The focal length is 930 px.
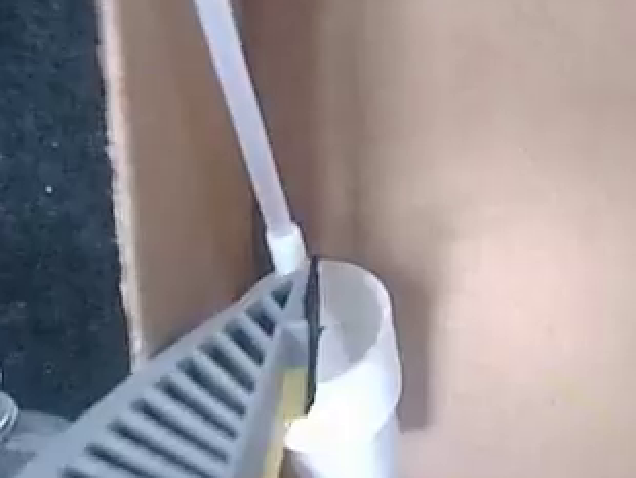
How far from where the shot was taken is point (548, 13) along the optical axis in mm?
132

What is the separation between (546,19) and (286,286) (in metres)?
0.05

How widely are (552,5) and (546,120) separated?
0.058ft

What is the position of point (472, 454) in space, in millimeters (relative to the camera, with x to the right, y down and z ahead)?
(27, 38, 166)

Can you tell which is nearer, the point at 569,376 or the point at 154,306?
the point at 154,306

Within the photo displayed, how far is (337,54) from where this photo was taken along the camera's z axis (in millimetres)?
137

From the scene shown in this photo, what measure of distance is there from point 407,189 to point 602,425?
5.6 cm

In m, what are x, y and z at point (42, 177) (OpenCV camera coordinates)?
(-0.042, -0.010, 0.150)

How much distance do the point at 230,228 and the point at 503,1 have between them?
5.2 centimetres

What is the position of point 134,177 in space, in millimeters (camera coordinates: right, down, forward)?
(-20, -7, 106)

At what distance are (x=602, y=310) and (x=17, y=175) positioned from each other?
96mm

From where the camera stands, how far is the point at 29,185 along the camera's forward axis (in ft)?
0.49

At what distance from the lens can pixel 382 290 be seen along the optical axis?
141mm

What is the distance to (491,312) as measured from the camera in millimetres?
154

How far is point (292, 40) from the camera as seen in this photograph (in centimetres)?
13.6

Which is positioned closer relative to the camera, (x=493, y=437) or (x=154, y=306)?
(x=154, y=306)

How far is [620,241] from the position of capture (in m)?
0.15

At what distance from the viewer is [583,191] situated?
144 mm

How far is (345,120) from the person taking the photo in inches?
5.55

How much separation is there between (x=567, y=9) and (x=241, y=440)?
7.6 cm
